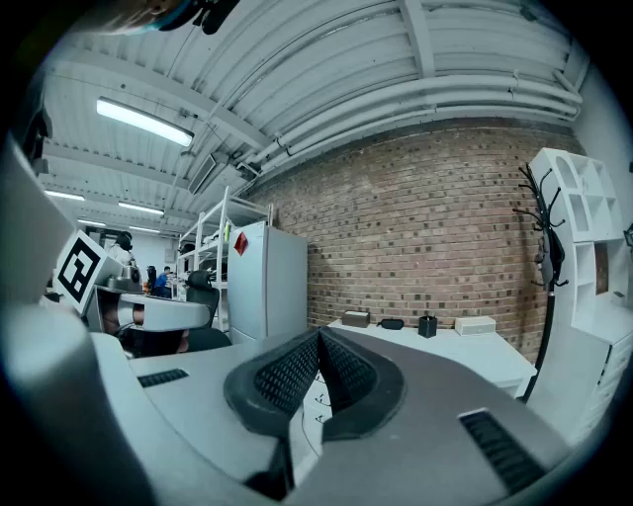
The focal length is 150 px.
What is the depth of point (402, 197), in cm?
109.3
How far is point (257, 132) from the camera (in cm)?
151.8
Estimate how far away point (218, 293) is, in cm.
110.1
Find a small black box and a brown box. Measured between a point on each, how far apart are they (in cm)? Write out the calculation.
Small black box: pixel (427, 327), depth ≈ 73.8 cm
Brown box: pixel (354, 318), depth ≈ 107.0 cm
Offset in the image plane ≈ 39.4 cm
Depth offset = 107.0 − 73.8 = 33.2 cm
Total distance = √(offset in the image plane² + depth offset²) = √(39.4² + 33.2²) = 51.5 cm
